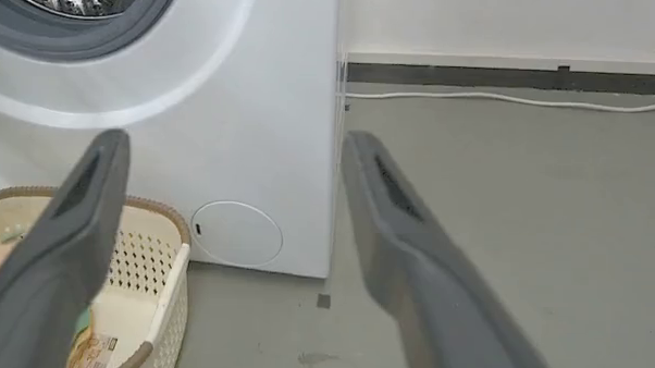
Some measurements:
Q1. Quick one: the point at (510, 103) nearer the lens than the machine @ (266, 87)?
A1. Nope

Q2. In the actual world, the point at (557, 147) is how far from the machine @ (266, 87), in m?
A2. 0.623

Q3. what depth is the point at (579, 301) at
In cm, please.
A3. 72.7

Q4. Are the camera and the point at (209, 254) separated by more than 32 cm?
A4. Yep

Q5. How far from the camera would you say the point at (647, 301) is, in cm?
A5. 73.1

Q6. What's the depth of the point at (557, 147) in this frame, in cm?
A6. 96.4

